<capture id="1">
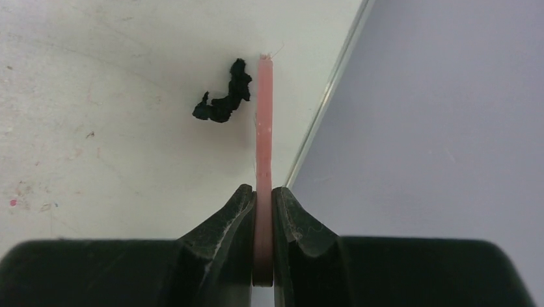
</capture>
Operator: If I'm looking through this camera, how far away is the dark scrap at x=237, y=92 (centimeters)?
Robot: 26.0
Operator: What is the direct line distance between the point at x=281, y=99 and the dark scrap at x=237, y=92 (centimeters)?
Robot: 6.3
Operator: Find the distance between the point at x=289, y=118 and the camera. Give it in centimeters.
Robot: 32.4
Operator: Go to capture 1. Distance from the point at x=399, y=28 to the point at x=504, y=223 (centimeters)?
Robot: 23.6
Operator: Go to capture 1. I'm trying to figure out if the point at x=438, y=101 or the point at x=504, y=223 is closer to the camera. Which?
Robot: point at x=504, y=223
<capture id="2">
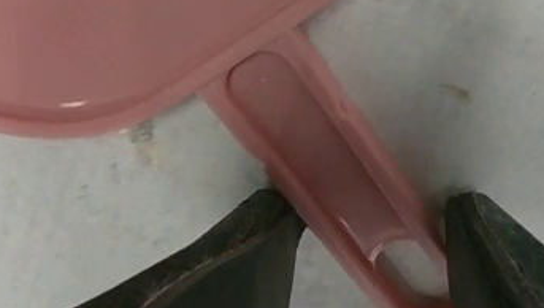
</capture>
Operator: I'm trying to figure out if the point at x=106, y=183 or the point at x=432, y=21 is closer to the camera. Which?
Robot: point at x=432, y=21
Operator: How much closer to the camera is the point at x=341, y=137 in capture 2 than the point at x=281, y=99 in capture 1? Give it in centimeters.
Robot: 16.4
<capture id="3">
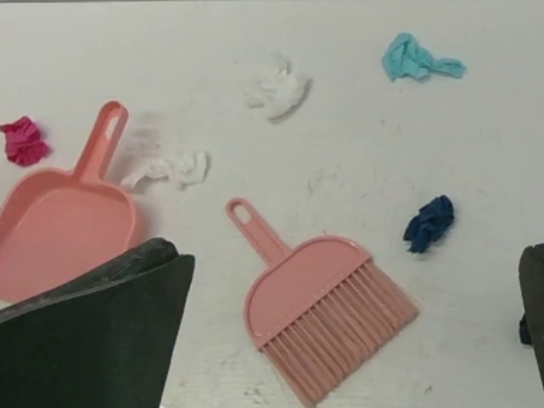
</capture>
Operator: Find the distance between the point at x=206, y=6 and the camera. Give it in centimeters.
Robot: 71.9
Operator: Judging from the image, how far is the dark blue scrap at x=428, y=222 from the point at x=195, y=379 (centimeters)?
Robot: 23.3
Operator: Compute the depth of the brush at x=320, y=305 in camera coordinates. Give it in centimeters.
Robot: 52.1
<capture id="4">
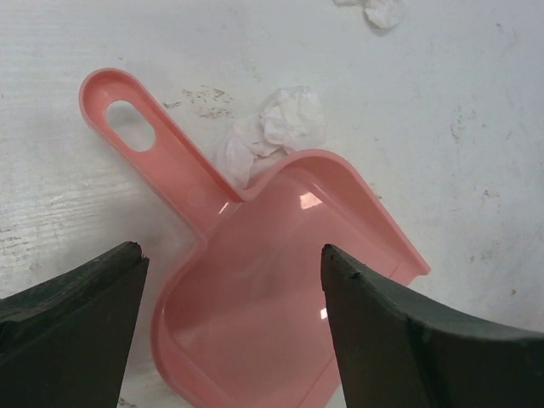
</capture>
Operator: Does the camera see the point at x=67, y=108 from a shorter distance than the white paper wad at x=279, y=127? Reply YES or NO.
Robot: YES
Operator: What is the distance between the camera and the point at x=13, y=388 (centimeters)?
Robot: 6.3
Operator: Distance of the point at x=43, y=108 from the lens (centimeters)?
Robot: 16.7
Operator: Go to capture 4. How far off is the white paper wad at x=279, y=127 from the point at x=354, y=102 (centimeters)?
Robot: 6.2
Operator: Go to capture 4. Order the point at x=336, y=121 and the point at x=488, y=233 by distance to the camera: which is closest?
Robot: point at x=336, y=121
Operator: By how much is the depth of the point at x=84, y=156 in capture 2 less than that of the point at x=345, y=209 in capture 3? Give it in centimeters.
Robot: 40.6
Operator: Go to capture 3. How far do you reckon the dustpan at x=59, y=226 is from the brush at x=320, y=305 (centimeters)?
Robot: 26.7
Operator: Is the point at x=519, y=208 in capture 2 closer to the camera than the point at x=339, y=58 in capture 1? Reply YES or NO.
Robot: YES
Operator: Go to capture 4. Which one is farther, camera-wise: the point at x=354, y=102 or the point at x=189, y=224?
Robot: point at x=354, y=102
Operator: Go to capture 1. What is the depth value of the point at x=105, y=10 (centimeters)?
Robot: 19.3
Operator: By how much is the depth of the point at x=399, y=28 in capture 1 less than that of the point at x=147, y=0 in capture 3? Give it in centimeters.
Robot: 41.4
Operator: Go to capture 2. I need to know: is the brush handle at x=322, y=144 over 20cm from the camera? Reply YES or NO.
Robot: NO
